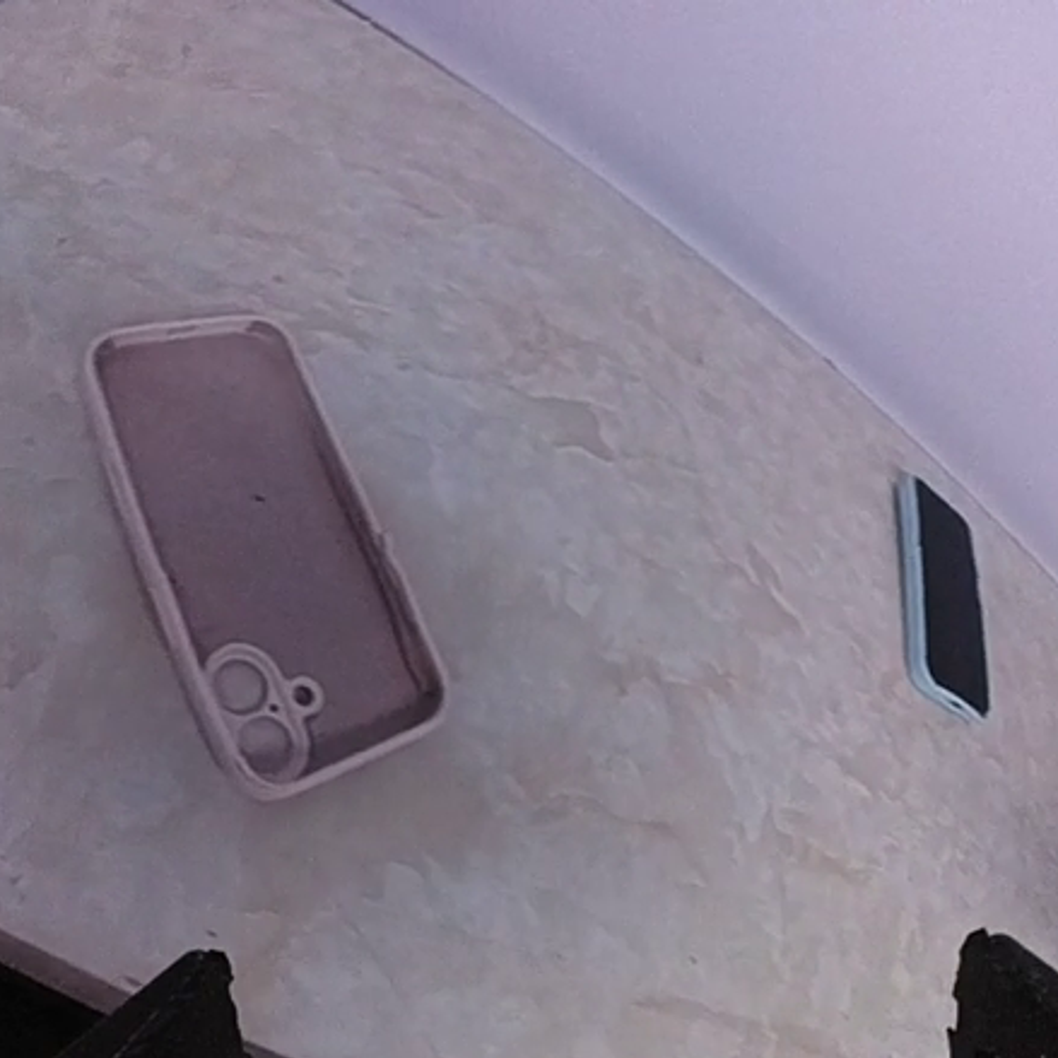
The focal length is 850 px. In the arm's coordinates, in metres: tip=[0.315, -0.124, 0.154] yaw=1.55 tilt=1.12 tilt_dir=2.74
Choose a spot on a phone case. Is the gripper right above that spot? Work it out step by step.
Phone case: at (290, 625)
Going straight down, the gripper lands at: (262, 1006)
Error right in the image: about -0.005 m, ignoring height (the point only appears right of the landing spot because of the viewpoint)
Error up in the image: about 0.110 m
Image right, in the arm's axes = (cos(yaw), sin(yaw)) = (cos(1.55), sin(1.55)) = (0.021, 1.000)
Image up, in the arm's axes = (-sin(yaw), cos(yaw)) = (-1.000, 0.021)
Move = error right * image right + error up * image up = -0.005 * (0.021, 1.000) + 0.110 * (-1.000, 0.021) = (-0.110, -0.003) m
New position = tip + move = (0.315, -0.124) + (-0.110, -0.003) = (0.205, -0.127) m
Length of the move = sqrt((-0.110)^2 + (-0.003)^2) = 0.110 m
Lined up (within 0.02 m)? 0.110 >= 0.02, so no
